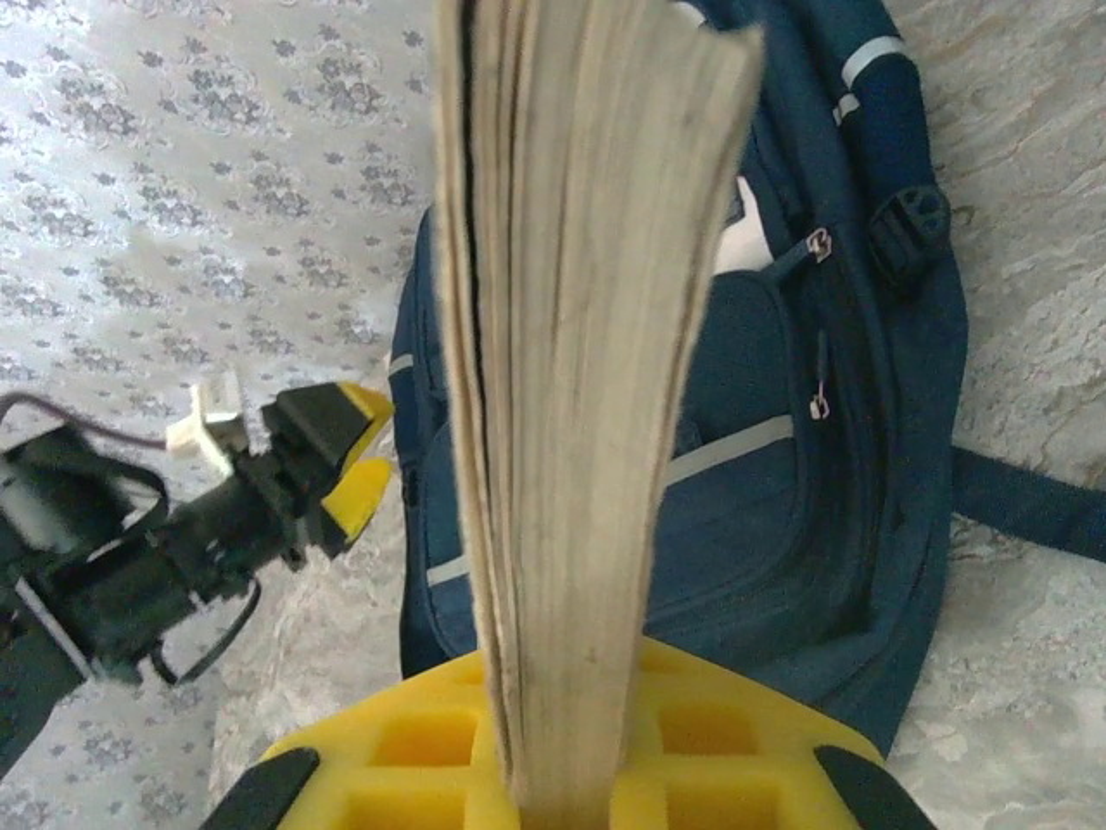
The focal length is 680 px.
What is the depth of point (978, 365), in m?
0.264
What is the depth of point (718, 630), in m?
0.258
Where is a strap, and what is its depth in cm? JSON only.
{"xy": [1055, 514], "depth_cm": 22.8}
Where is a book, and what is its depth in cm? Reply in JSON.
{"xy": [593, 116], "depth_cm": 4.7}
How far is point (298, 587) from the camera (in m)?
0.715
